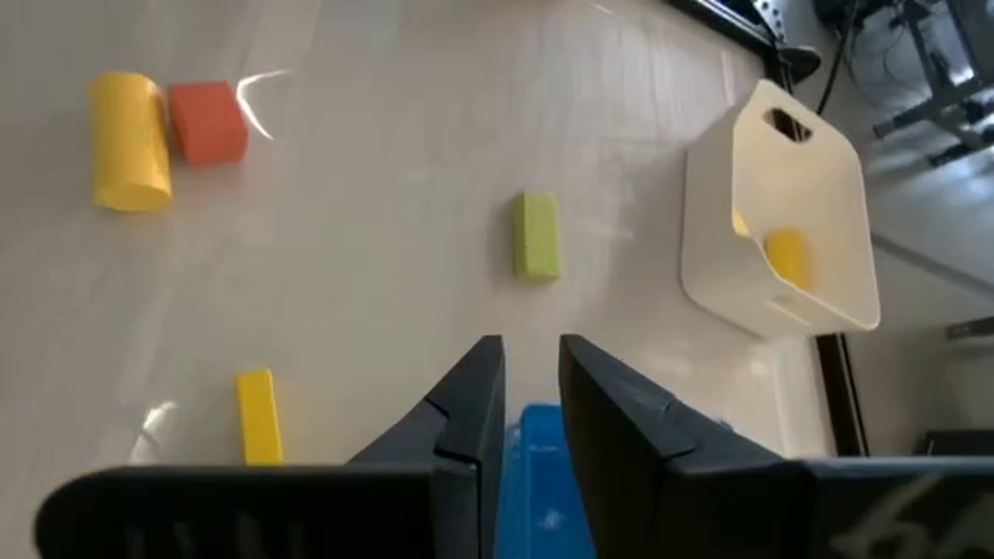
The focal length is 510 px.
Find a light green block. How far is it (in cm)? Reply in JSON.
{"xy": [536, 216], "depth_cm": 34.7}
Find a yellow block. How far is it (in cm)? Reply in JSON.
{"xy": [132, 188], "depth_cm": 22.9}
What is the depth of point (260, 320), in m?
0.259
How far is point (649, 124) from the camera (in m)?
0.463
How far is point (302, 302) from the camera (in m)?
0.272
